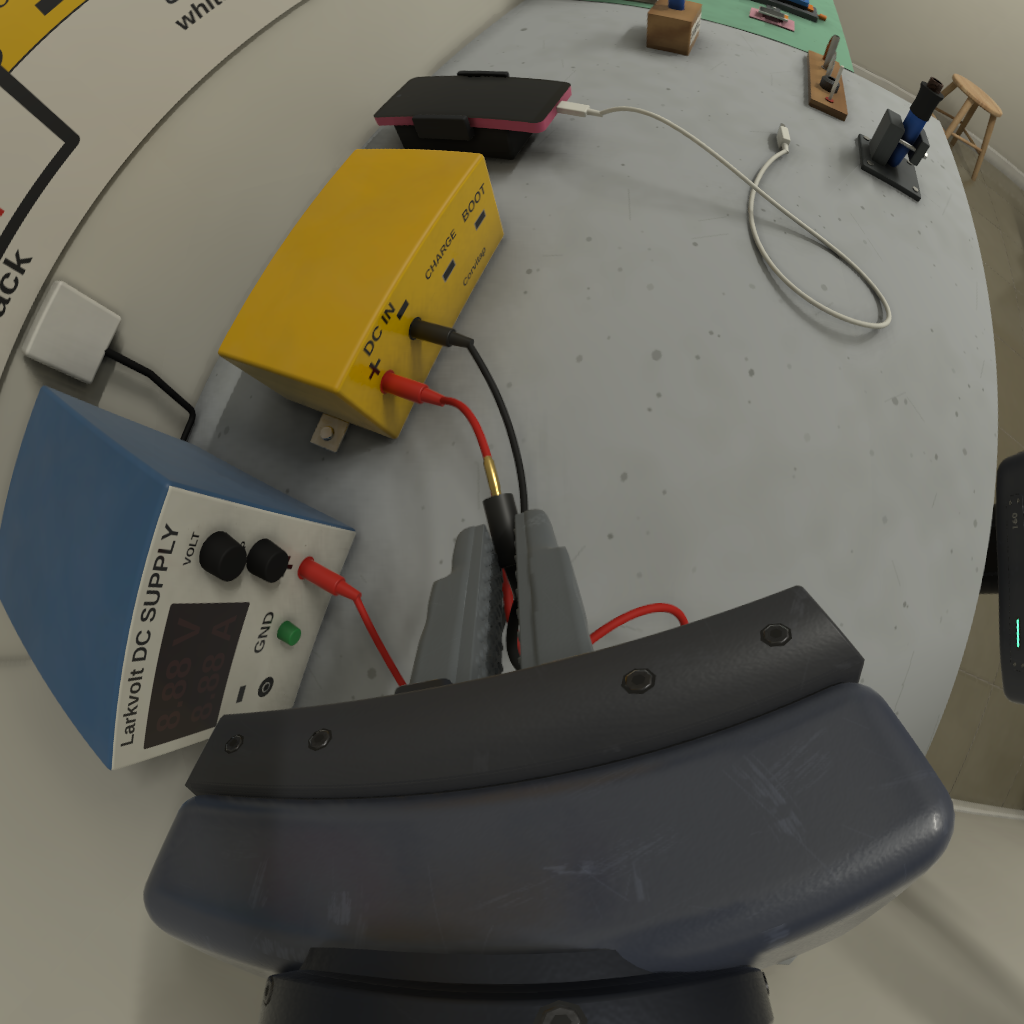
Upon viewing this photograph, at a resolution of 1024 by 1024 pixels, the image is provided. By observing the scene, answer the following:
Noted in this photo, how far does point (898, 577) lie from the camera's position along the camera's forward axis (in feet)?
0.710

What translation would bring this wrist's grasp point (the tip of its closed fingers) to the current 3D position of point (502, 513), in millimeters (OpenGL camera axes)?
(-2, 10, 3)

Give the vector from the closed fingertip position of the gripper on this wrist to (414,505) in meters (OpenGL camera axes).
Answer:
(-0.057, 0.015, -0.113)

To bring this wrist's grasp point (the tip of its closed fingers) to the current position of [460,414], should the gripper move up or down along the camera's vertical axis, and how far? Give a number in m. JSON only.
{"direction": "up", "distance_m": 0.070}

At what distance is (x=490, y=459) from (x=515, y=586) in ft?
0.147

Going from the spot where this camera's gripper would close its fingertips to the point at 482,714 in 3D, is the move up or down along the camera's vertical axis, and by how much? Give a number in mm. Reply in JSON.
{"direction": "down", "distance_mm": 18}

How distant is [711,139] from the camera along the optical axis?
11.08 inches

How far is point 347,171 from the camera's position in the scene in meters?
0.226

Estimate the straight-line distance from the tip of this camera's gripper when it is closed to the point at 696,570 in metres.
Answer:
0.135

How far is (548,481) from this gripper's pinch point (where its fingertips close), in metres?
0.109

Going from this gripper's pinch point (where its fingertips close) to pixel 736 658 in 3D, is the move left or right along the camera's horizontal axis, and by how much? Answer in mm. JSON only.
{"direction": "right", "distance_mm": 31}

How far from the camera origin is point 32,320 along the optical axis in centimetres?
15.2

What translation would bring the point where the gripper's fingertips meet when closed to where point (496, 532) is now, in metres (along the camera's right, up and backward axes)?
(-0.004, 0.004, 0.004)

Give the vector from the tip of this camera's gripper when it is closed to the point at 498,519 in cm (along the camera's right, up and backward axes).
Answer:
(-0.3, 0.8, 0.4)

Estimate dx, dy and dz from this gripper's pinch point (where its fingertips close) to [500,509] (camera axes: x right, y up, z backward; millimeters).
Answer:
(-3, 12, 3)

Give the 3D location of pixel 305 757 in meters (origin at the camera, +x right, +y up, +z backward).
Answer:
(-0.033, -0.039, -0.060)

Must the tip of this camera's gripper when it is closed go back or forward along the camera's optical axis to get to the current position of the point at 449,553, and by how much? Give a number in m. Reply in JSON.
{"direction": "forward", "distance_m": 0.105}

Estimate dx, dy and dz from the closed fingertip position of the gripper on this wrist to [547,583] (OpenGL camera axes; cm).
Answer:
(1.0, -0.6, 4.7)
